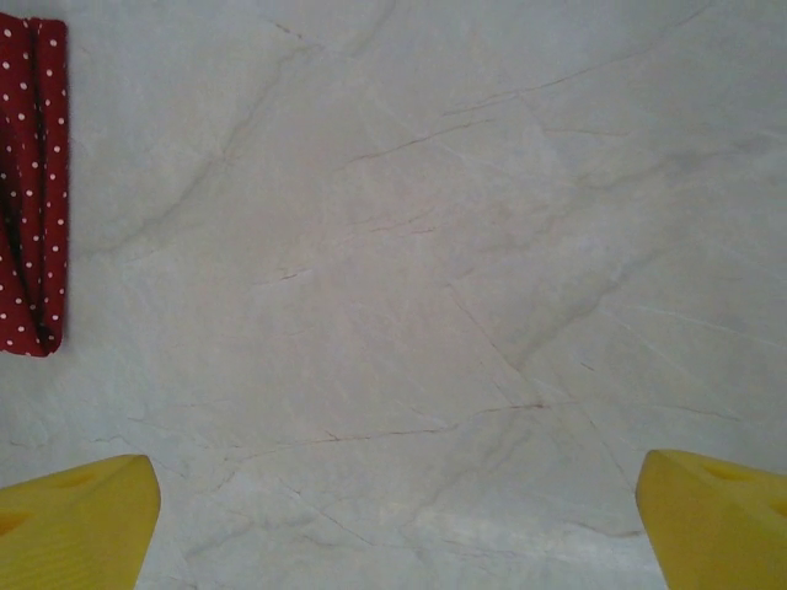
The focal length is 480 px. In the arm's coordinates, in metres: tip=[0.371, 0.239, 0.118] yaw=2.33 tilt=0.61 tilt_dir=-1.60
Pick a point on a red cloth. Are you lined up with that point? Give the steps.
Red cloth: pixel (33, 101)
Spot straight below the gripper: (514, 377)
Gap right in the picture ≈ -0.291 m
Gap up in the picture ≈ 0.151 m
Picture right, in the arm's axes = (cos(yaw), sin(yaw)) = (cos(2.33), sin(2.33)) = (-0.688, 0.725)
Picture up, in the arm's axes = (-sin(yaw), cos(yaw)) = (-0.725, -0.688)
Move = gap right × picture right + gap up × picture up = -0.291 × (-0.688, 0.725) + 0.151 × (-0.725, -0.688) = (0.091, -0.315) m
New position = tip + move = (0.371, 0.239) + (0.091, -0.315) = (0.462, -0.076) m
Length of the move = √(0.091² + (-0.315)²) = 0.328 m
Lined up (within 0.02 m)? 0.328 ≥ 0.02, so no
